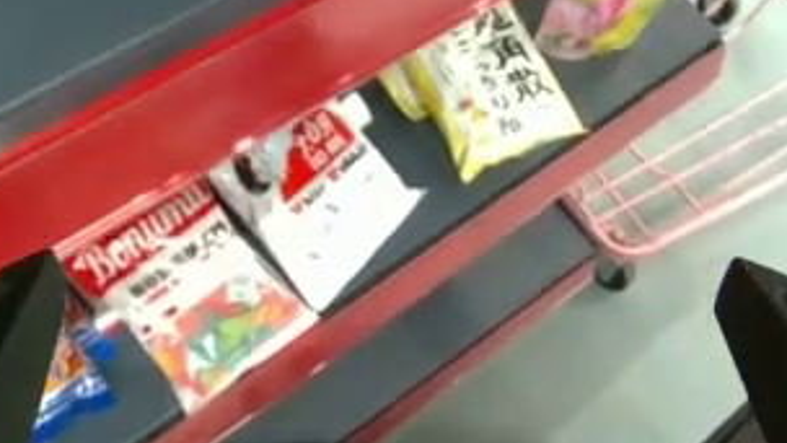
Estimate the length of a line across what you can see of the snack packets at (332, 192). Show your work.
Real size ≈ 12.6 cm
Edge pixels: (262, 246), (382, 155)
Apparent size = √((382 - 262)² + (246 - 155)²) = 151 px
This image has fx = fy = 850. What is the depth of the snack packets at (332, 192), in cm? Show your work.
Distance = focal length · real size / apparent size = 850 · 12.6 / 151 = 70.9 cm
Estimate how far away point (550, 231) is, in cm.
118.9
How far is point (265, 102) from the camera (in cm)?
27.3
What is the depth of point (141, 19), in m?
0.250
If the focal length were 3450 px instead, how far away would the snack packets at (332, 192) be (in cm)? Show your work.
Distance = focal length · real size / apparent size = 3450 · 12.6 / 151 = 287.9 cm
